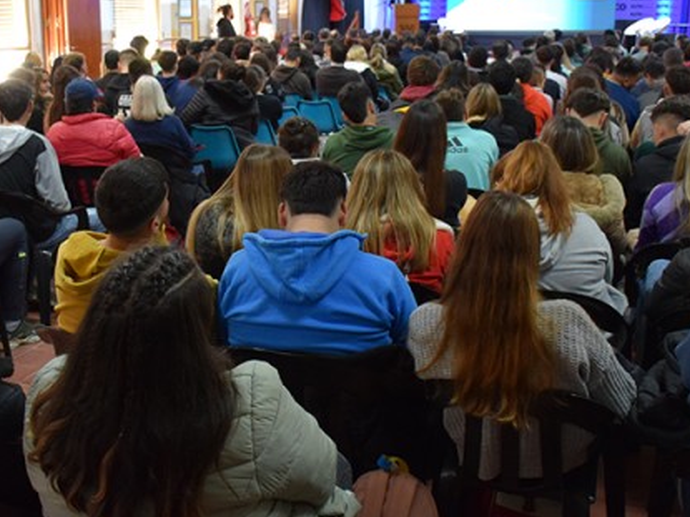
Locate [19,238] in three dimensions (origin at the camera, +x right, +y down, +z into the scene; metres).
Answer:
(-1.50, -0.09, 3.81)

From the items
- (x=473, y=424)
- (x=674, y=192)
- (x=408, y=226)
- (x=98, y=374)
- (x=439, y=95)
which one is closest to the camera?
(x=98, y=374)

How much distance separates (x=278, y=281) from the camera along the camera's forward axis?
6.72ft

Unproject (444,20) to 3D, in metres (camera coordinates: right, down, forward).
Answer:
(2.41, -5.77, 20.66)

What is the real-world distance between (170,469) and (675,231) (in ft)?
8.31

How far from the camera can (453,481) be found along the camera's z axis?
2138 millimetres

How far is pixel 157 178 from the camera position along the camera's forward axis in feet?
8.07

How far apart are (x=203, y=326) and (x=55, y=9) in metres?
9.32

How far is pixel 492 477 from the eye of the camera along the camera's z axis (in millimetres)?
2059

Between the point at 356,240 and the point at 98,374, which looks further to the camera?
the point at 356,240

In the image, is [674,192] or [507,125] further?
[507,125]

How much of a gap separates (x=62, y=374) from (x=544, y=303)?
1.11 m

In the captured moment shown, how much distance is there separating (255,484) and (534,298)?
85cm

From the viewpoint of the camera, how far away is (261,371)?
141 cm

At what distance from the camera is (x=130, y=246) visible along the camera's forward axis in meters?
2.43

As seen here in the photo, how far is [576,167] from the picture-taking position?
11.3 ft

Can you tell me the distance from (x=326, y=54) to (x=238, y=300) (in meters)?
8.17

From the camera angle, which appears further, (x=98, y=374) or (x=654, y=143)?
(x=654, y=143)

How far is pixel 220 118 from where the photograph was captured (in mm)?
5453

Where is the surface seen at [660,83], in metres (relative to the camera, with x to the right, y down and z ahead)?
(2.43, -1.35, 6.73)

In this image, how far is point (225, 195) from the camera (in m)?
2.94

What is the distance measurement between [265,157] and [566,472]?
1400mm

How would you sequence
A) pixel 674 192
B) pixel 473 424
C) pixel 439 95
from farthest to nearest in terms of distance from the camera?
1. pixel 439 95
2. pixel 674 192
3. pixel 473 424
